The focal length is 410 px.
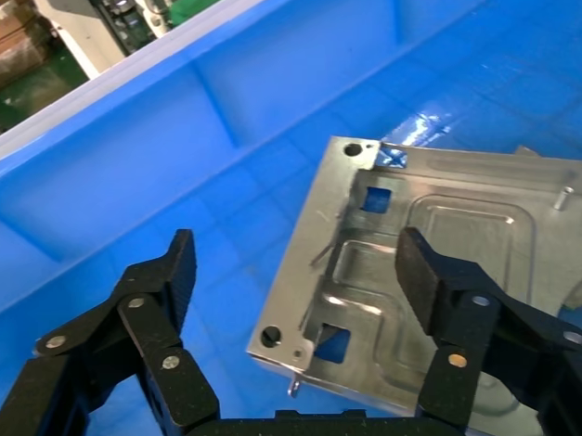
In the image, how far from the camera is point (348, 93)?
0.354m

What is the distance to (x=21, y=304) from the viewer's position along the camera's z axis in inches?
12.22

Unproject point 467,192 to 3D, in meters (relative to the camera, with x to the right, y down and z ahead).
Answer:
(0.112, -0.016, 0.263)

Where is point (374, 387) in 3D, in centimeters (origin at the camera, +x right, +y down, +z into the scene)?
(4.2, 8.5, 20.4)

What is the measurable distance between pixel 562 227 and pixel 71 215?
32.3 centimetres

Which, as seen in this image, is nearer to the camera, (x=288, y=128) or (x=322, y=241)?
(x=322, y=241)

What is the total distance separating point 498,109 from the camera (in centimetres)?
30.4

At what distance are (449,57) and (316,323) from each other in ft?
0.845

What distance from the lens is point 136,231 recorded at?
32.5 cm

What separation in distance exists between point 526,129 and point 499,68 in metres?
0.068

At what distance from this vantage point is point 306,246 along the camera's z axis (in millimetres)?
246

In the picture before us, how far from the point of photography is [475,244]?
0.795ft

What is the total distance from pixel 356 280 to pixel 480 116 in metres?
0.163

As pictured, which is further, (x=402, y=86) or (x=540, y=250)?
(x=402, y=86)

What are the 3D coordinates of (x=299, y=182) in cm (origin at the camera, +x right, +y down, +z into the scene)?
(0.6, -2.7, 31.0)

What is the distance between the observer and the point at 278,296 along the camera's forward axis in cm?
22.9

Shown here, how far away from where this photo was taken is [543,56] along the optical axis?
0.322 meters

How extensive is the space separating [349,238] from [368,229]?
14 millimetres

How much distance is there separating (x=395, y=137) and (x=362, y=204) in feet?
0.234

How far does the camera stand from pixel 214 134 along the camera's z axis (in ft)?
1.030

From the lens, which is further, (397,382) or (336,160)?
(336,160)
